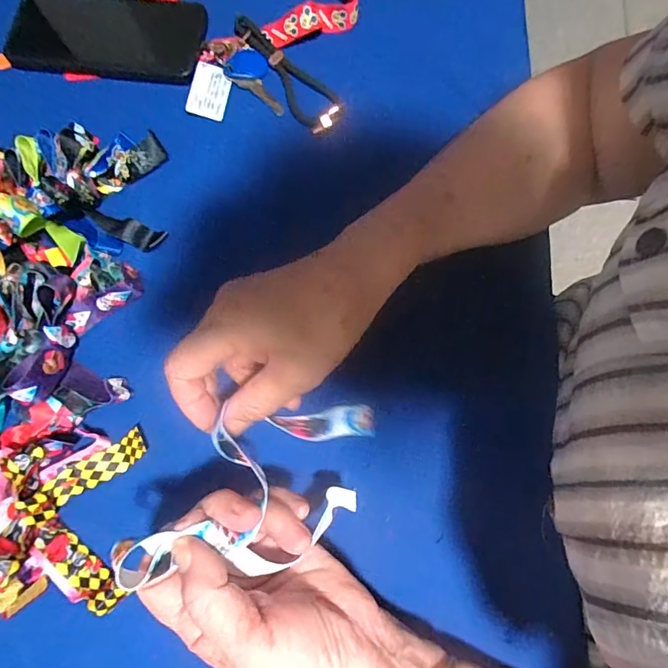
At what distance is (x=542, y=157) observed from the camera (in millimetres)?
304

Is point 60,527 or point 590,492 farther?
point 60,527

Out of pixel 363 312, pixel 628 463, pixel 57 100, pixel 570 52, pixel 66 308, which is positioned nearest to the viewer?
pixel 628 463

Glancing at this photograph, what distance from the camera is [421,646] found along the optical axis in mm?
257

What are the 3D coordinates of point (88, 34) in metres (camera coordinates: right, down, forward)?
(-0.214, -0.261, 0.412)

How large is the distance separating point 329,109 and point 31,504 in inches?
14.31

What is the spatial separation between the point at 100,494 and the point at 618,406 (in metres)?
0.316

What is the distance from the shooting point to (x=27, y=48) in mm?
407

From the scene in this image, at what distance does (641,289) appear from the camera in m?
0.195

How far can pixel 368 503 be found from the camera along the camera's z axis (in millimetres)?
316

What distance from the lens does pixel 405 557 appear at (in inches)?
12.05

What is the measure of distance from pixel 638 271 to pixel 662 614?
0.430 ft

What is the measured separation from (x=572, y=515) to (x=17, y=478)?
1.006 feet

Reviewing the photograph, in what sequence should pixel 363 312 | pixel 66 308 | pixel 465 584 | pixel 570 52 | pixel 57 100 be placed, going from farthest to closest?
pixel 570 52 > pixel 57 100 > pixel 66 308 > pixel 465 584 > pixel 363 312

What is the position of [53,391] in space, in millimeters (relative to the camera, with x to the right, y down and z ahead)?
(-190, 39, 316)

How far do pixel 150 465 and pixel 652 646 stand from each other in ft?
0.953

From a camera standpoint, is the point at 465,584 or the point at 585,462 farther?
the point at 465,584

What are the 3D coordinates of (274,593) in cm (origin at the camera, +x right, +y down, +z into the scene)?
(-3.2, 14.2, 25.2)

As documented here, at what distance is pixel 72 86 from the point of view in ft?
1.341

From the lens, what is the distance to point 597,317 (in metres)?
0.216

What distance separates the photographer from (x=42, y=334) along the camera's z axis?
319 mm

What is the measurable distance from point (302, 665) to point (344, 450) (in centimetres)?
13.9

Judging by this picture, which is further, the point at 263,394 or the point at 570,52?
the point at 570,52
